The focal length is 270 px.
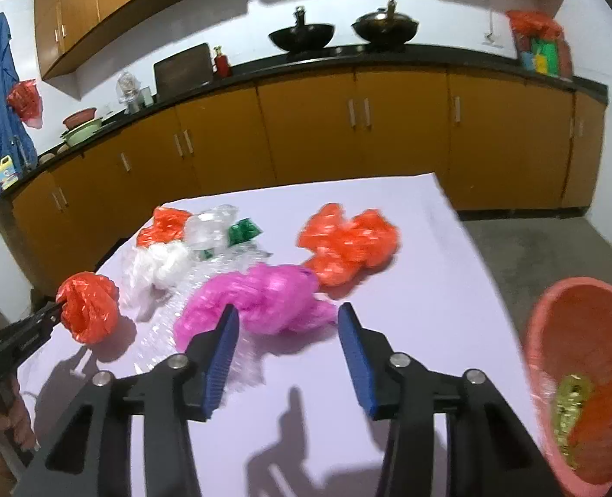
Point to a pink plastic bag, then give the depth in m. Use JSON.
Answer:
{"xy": [260, 297], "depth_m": 0.183}

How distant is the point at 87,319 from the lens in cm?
19.2

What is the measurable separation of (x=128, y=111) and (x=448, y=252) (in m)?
1.894

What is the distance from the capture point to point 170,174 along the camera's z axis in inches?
45.03

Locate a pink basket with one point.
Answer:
(542, 344)

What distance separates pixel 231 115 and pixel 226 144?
132mm

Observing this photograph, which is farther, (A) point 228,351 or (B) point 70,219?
(B) point 70,219

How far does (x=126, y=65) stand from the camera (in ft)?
4.022

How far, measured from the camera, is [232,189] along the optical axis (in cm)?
117.2

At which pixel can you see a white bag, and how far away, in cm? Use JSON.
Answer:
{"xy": [161, 262], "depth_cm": 26.6}

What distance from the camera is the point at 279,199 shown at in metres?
0.465

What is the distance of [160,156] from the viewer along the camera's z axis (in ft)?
3.572

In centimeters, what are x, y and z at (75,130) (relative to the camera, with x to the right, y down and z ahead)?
(-157.6, -82.2, 117.2)

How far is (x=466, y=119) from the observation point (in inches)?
33.37

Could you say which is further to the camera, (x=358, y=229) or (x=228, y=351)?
(x=358, y=229)

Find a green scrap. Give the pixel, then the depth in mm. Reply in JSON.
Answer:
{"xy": [243, 232], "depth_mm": 299}

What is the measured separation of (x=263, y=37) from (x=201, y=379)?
1670mm

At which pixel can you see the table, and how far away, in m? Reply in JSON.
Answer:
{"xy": [377, 440], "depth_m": 0.143}

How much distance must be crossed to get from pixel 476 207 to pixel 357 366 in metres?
1.299

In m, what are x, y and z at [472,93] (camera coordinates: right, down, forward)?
(0.681, -0.612, 0.776)

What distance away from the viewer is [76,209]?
1084mm
